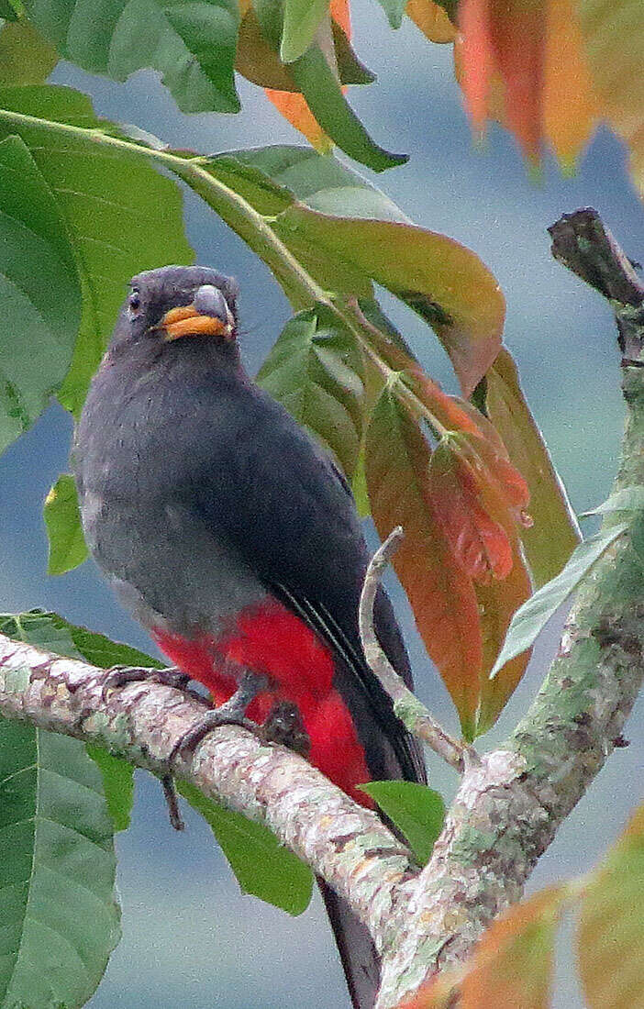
Q: Estimate the real-world distance between the thin twig near 393,679 and the reddish leaf near 423,552.
(1) 70 cm (2) 29 cm (3) 45 cm (4) 19 cm
A: (4)
Q: Tell me how far into the scene the thin twig near 393,679 sits, measured from the camera.
(1) 14 cm (2) 63 cm (3) 136 cm (4) 29 cm
A: (2)
Q: The reddish leaf near 423,552 — real length?
(1) 31 cm (2) 65 cm (3) 15 cm (4) 137 cm
A: (3)
Q: The green leaf near 534,471 — depth?
(1) 38 cm (2) 83 cm
A: (2)
